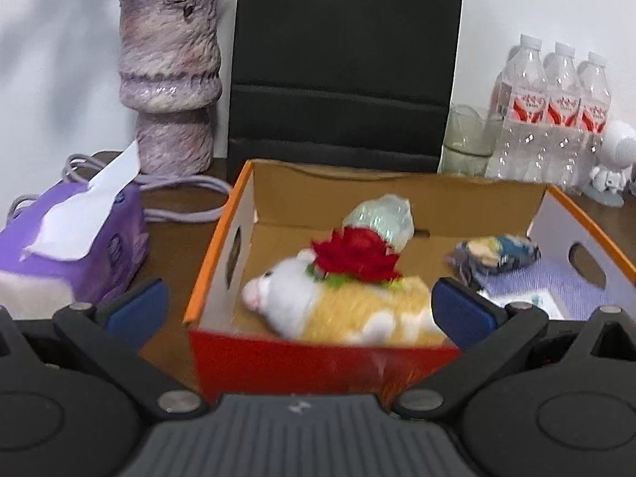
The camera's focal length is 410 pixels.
**Question:** If the left half of the photo were blacked out, could you still see the purple tissue pack?
A) no
B) yes
**Answer:** A

**Question:** Where should a highlight box go to cover the purple tissue pack, left or right?
A) left
B) right
**Answer:** A

